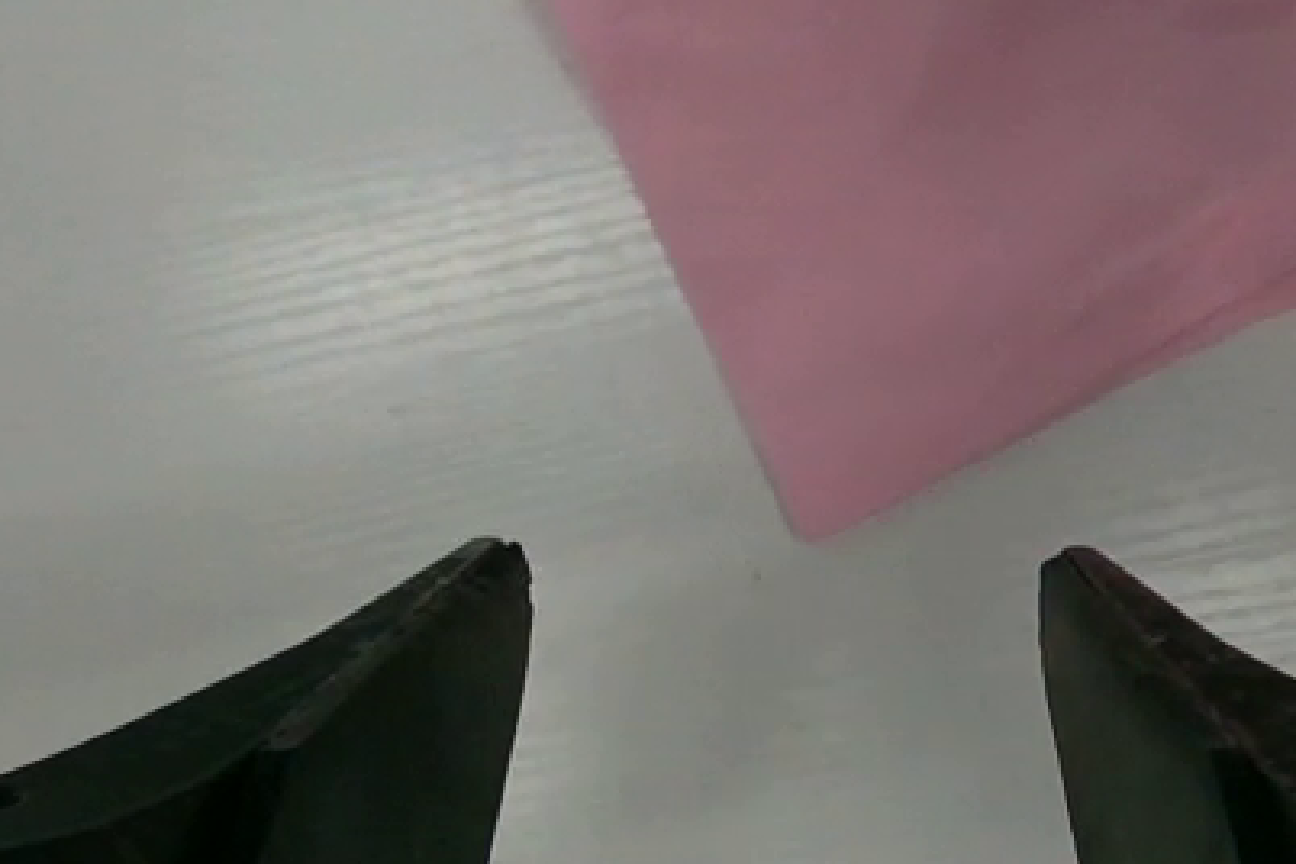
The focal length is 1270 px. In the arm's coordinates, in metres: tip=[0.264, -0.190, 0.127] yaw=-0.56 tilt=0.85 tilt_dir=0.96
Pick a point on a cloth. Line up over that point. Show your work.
Cloth: at (1052, 11)
Where the gripper would land: (772, 488)
Gap right in the picture ≈ 0.056 m
Gap up in the picture ≈ 0.094 m
Picture right, in the arm's axes = (cos(yaw), sin(yaw)) = (cos(-0.56), sin(-0.56)) = (0.847, -0.531)
Picture up, in the arm's axes = (-sin(yaw), cos(yaw)) = (0.531, 0.847)
Move = gap right * picture right + gap up * picture up = 0.056 * (0.847, -0.531) + 0.094 * (0.531, 0.847) = (0.097, 0.050) m
New position = tip + move = (0.264, -0.190) + (0.097, 0.050) = (0.361, -0.140) m
Distance to move = sqrt(0.097^2 + 0.050^2) = 0.109 m
Lined up before moving (within 0.02 m)? 0.109 >= 0.02, so no
